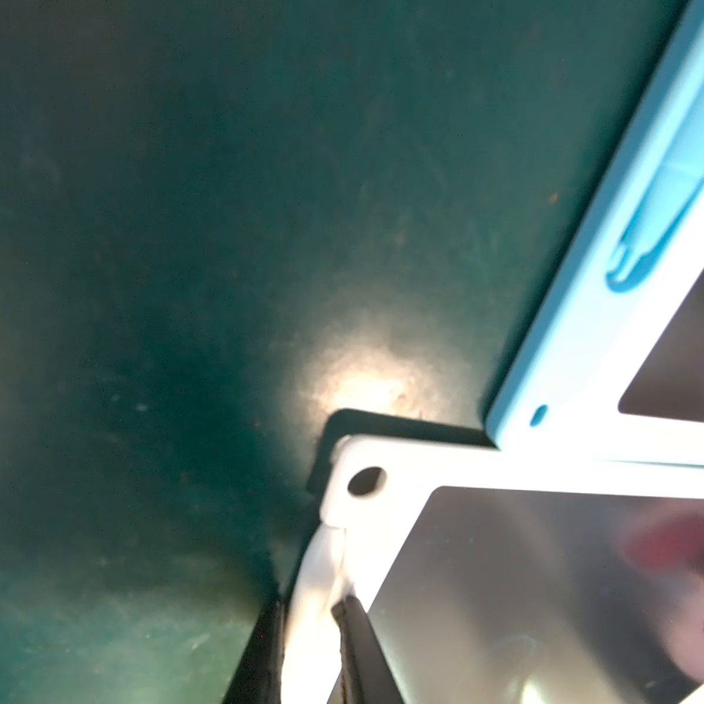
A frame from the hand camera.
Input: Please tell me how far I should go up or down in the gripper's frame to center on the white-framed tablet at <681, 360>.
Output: You'd move 2.0in up.
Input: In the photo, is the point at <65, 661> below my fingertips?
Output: Yes.
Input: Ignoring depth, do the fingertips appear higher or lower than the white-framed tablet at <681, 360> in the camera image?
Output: The fingertips are lower in the camera image.
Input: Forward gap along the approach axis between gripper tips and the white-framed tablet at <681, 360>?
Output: I'd say 0.4in.
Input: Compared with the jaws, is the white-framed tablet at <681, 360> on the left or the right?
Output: Looks like right.
